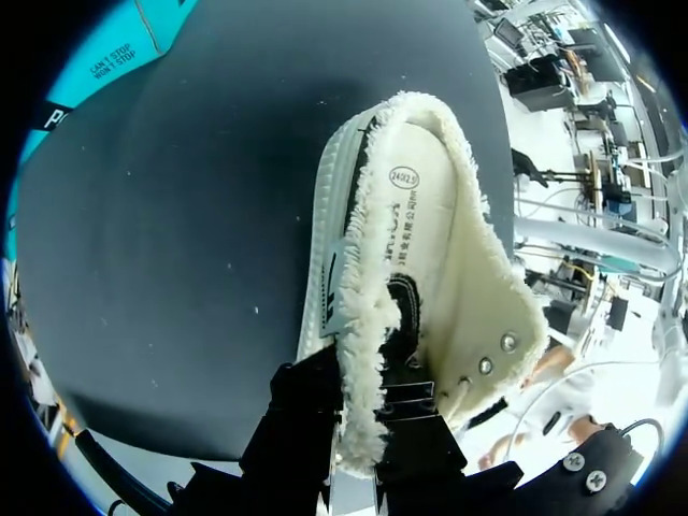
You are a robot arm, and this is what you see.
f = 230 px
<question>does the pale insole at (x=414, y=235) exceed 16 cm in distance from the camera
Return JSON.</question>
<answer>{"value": false}</answer>
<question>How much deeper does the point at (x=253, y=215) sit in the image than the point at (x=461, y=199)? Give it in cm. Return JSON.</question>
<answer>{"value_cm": 2.8}</answer>
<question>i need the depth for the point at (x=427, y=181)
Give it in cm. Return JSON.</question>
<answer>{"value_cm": 10.4}</answer>
